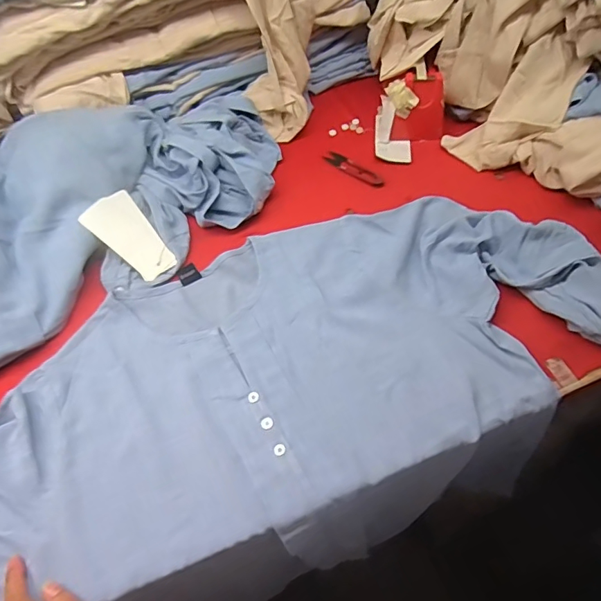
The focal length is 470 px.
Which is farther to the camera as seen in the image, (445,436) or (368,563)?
(368,563)

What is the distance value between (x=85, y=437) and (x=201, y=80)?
54.1 cm

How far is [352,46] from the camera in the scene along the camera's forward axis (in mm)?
755

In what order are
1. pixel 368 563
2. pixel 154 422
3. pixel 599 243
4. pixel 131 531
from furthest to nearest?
1. pixel 368 563
2. pixel 599 243
3. pixel 154 422
4. pixel 131 531

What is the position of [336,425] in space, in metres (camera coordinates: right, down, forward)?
(0.036, 0.124, 0.468)

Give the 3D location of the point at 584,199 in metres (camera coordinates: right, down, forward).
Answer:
(0.354, -0.126, 0.589)

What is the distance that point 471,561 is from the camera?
95.4 cm

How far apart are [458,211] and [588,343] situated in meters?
0.213

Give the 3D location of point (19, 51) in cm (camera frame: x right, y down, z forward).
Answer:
(-36.4, -32.3, 61.2)

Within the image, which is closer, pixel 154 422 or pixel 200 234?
pixel 154 422

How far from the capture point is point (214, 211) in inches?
24.64

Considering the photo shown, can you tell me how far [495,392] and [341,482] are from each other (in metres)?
0.179

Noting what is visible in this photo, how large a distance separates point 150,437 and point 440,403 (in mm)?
292

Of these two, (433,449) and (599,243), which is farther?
(599,243)

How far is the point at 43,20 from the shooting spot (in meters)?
0.596

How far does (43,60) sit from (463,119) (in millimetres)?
606

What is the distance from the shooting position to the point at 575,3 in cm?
56.0

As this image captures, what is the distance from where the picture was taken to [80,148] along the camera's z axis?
1.955 feet

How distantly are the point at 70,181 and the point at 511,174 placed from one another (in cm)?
57.6

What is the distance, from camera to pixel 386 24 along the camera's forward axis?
0.662 m

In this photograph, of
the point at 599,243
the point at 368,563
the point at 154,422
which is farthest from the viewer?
the point at 368,563

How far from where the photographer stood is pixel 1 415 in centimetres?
48.6

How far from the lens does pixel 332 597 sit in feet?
3.386
